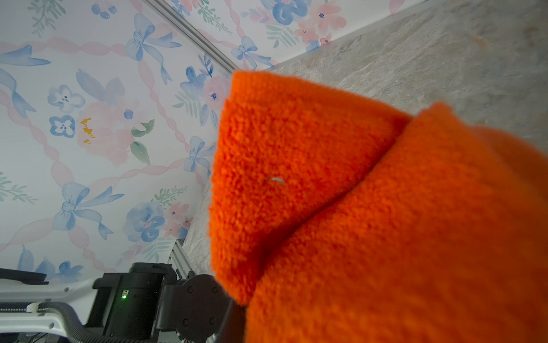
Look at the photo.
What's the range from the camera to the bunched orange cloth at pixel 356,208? I'd say 5.6 cm.
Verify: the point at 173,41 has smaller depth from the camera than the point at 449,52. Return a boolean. false
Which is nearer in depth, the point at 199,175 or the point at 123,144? It looks like the point at 123,144 is nearer.
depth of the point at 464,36 Looks like 30.6 cm.
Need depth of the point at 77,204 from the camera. Depth: 60.8 cm.
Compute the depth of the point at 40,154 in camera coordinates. The depth is 54.5 cm.
